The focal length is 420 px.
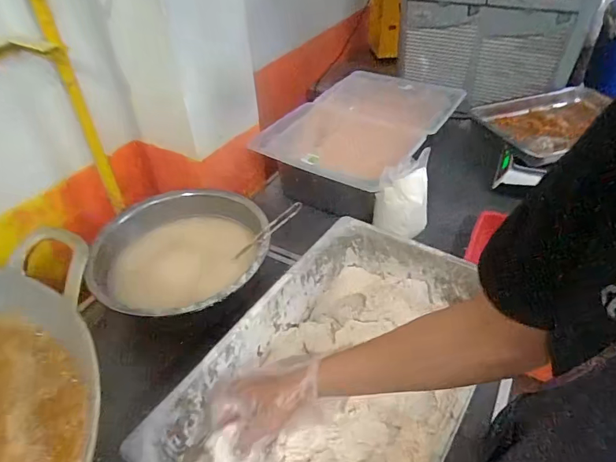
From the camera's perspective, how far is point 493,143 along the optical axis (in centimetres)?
106.1

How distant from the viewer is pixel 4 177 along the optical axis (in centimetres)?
79.1

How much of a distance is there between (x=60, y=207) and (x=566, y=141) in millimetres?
1200

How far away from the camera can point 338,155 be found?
1.171 metres

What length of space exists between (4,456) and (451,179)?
0.989 m

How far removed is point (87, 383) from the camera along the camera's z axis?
436mm

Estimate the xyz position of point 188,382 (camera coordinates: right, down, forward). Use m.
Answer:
(-0.163, 0.206, 0.565)

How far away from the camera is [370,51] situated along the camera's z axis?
5.764ft

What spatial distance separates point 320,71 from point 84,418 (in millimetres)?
1540

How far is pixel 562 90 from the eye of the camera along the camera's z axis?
1.186m

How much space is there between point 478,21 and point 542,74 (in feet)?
0.777

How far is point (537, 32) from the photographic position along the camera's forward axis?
3.739ft

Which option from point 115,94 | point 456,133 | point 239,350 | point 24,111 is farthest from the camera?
point 456,133

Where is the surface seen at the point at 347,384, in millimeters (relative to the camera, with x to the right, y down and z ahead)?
(45, 178, 479)

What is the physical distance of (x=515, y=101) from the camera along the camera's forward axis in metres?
1.180

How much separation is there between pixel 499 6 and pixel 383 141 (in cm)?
48.1

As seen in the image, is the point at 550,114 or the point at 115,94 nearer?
the point at 115,94

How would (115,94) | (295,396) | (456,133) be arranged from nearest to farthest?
(295,396) < (115,94) < (456,133)

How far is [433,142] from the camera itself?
1069mm

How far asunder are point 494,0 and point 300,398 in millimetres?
1163

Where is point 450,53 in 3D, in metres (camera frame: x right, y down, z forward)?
(0.425, -0.530, 1.238)

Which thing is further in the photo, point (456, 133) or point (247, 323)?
point (456, 133)

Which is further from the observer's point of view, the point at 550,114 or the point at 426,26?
the point at 426,26
